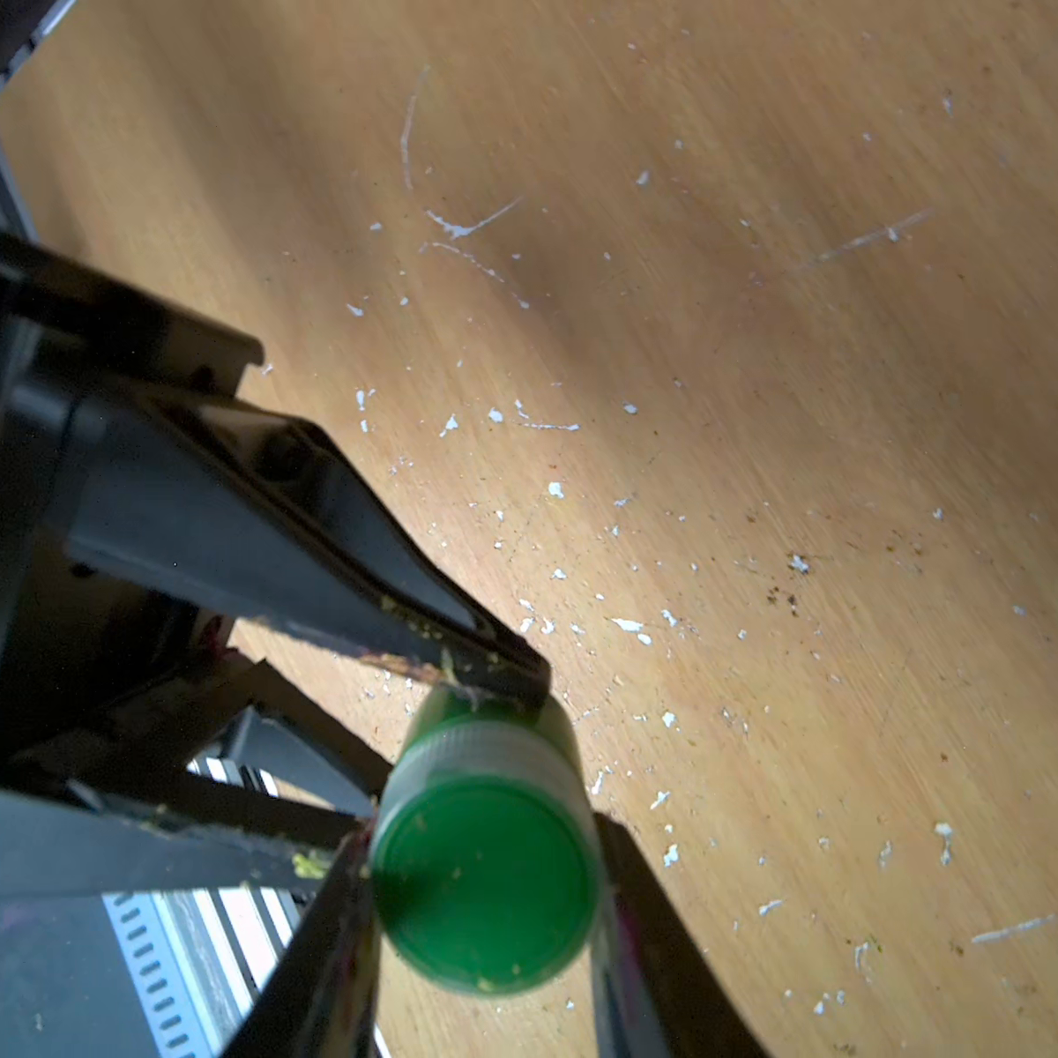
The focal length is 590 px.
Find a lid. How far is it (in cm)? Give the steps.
Position in the image: (485, 887)
Edge pixels: (435, 785), (535, 985)
Size in pixels = √((535 − 435)² + (985 − 785)²) = 224 px
Real size ≈ 2.8 cm
Depth = focal length × real size ÷ size in pixels = 590 × 2.8 ÷ 224 = 7.4 cm
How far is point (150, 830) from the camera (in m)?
0.091
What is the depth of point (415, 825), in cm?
7.8
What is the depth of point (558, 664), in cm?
30.3
